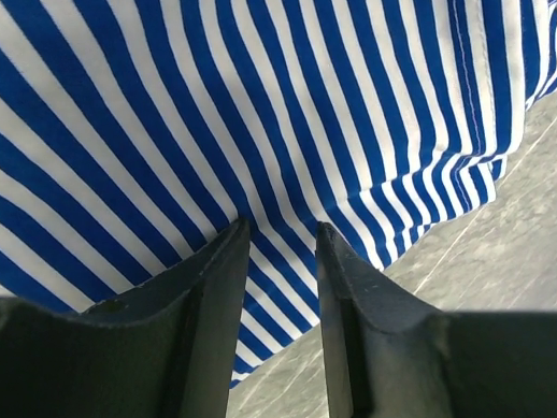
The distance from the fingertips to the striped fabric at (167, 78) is 0.065 m.
